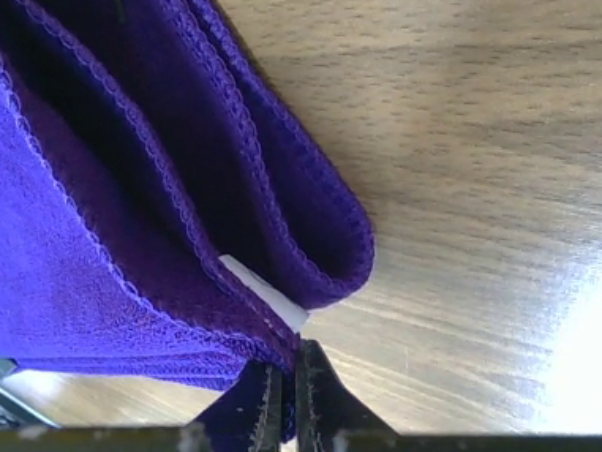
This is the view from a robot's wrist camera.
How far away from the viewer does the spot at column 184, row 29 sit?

That's 14.3cm.

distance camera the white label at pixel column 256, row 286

16.1cm, roughly.

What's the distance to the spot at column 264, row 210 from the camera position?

It's 15.9cm away.

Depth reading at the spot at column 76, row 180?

16.2cm, roughly.

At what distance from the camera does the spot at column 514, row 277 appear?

About 14.2cm.

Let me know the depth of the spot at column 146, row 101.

Its depth is about 15.9cm.

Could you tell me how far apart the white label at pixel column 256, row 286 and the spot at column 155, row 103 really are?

Around 5.4cm.

